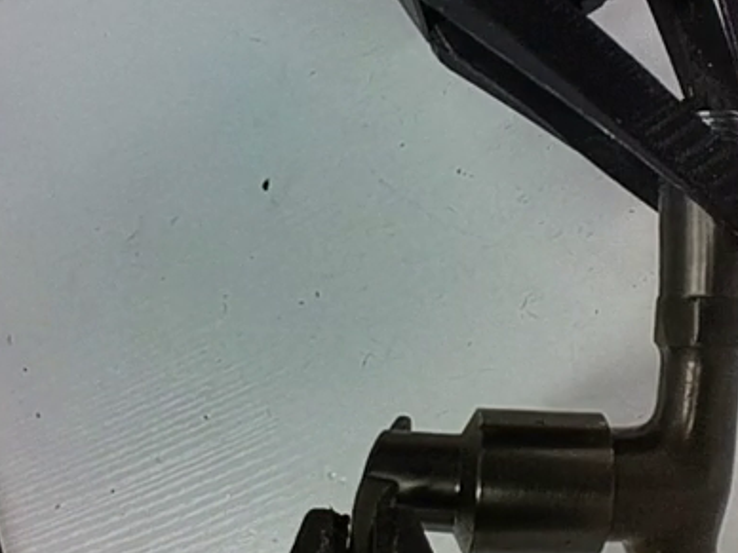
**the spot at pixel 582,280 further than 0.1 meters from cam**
yes

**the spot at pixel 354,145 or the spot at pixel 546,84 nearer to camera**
the spot at pixel 546,84

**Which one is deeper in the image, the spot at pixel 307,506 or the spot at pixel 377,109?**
the spot at pixel 377,109

